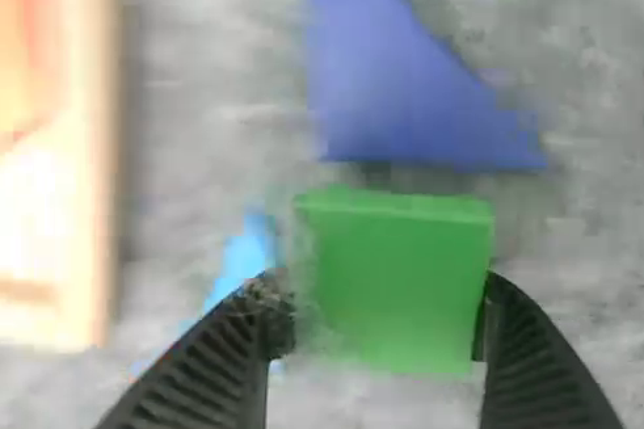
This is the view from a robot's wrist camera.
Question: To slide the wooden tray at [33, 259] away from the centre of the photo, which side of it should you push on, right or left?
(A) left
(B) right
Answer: (B) right

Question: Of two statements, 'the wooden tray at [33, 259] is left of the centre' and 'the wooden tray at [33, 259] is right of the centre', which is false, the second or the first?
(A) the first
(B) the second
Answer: (B) the second

